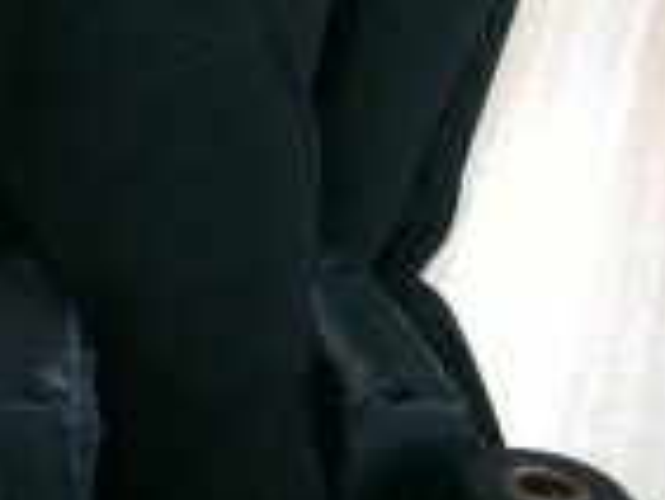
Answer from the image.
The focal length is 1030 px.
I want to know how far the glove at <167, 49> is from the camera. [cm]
Around 8.2 cm
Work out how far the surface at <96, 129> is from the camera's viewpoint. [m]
Around 0.082 m
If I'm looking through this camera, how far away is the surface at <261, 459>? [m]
Around 0.084 m
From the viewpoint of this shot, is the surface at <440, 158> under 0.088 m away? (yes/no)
No
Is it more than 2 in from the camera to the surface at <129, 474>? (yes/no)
Yes
